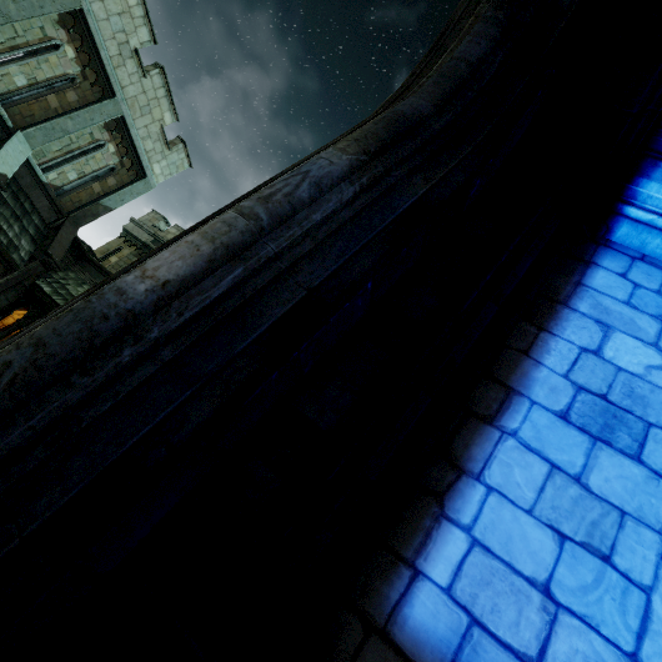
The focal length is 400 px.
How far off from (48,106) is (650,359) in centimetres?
1671

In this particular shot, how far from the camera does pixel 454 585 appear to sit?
2.16 meters

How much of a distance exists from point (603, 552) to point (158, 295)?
263 centimetres

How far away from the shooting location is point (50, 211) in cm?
1424

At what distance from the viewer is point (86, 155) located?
557 inches

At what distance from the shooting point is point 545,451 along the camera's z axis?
2.59 metres

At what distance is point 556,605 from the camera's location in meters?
2.12

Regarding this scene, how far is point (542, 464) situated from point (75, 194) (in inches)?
682

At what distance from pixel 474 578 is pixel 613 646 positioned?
0.67 metres

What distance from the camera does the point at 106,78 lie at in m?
13.2

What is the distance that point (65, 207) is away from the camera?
1462cm

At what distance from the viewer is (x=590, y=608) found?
212cm

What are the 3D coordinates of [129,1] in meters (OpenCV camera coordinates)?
(-6.60, -10.79, 12.44)

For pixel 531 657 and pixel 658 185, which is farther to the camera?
pixel 658 185

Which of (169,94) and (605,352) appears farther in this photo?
(169,94)

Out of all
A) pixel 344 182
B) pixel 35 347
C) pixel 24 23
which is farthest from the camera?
pixel 24 23

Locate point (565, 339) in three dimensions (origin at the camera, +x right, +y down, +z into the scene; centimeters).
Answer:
(181, 5, 311)

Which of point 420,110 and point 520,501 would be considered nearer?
point 420,110

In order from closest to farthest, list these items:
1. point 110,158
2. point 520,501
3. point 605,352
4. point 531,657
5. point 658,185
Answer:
point 531,657 < point 520,501 < point 605,352 < point 658,185 < point 110,158

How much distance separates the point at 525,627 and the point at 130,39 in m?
17.7

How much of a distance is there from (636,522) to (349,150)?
2.58m

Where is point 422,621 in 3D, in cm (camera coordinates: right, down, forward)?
(45, 143, 207)

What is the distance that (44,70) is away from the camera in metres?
11.9
